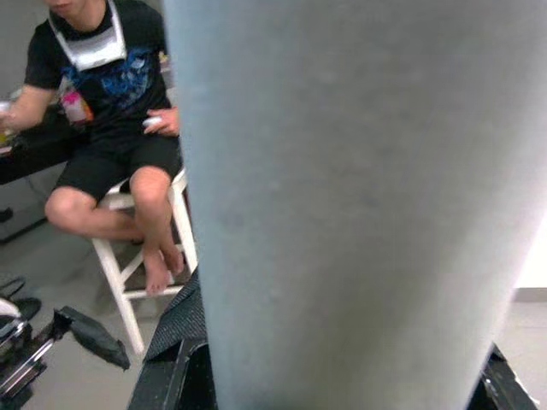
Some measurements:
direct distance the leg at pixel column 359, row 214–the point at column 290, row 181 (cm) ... 1.0
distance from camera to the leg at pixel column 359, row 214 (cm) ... 4.6
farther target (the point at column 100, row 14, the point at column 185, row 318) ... point at column 100, row 14
